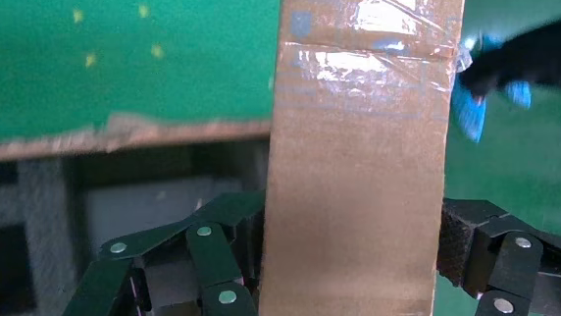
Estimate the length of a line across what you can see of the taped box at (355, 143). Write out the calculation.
Real size ≈ 5.0 cm
Opposite edges: (271, 137), (445, 151)
Size in pixels = √((445 − 271)² + (151 − 137)²) = 175 px
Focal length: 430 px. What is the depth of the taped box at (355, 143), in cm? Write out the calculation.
Distance = focal length × real size / size in pixels = 430 × 5.0 / 175 = 12.3 cm
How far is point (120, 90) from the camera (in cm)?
55.1
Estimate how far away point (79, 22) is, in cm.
52.7
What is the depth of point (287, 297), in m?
0.126
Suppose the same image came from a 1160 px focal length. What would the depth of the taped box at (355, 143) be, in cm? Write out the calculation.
Distance = focal length × real size / size in pixels = 1160 × 5.0 / 175 = 33.1 cm
